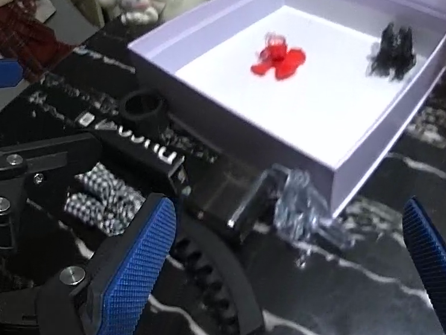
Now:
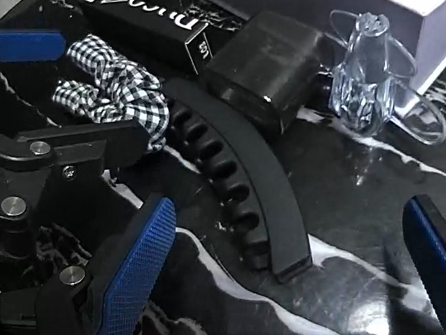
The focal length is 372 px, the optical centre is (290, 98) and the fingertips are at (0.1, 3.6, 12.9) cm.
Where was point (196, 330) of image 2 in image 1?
out of view
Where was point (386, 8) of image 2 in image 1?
[309, 165]
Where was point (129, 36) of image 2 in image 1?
[122, 160]
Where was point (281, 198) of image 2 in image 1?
[242, 287]
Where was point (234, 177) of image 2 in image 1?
[211, 275]
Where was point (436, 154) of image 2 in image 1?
[351, 253]
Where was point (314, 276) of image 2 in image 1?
out of view
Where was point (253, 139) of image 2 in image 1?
[221, 247]
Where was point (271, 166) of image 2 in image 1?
[234, 265]
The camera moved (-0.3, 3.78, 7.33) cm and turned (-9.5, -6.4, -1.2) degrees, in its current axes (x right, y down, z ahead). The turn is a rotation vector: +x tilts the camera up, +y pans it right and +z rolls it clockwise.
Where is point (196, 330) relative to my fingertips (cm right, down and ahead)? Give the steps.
In image 1: out of view, so can't triangulate
Depth ≈ 11.9 cm
Right of the camera ≈ -3.6 cm
Down from the camera ≈ 8.9 cm
Offset = (right, down, depth) − fingertips = (-3.6, 8.9, 11.9) − (0.1, 3.6, 12.9) = (-3.7, 5.3, -1.0) cm
Between the fingers? no
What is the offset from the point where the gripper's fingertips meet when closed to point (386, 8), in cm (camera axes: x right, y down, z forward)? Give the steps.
In image 1: (309, 165)
Lens distortion: small
Corrected for the turn = (309, 165) rotated by (9.5, 6.4, 1.2) degrees = (350, 104)
Parallax in y = 104 − 8 = 96 px
Pixels from centre = 104 − 98 = 6 px
Depth = (focal length × move down − pixels from centre × move ahead) ÷ parallax = (372 × 3.78 − 6 × 7.33) ÷ 96 = (1406.16 − 43.98) ÷ 96 = 1362.18 ÷ 96 = 14.2 cm
Right of the camera ≈ 3.9 cm
Down from the camera ≈ -3.6 cm
Offset = (right, down, depth) − fingertips = (3.9, -3.6, 14.2) − (0.1, 3.6, 12.9) = (3.8, -7.2, 1.3) cm
Between the fingers? no
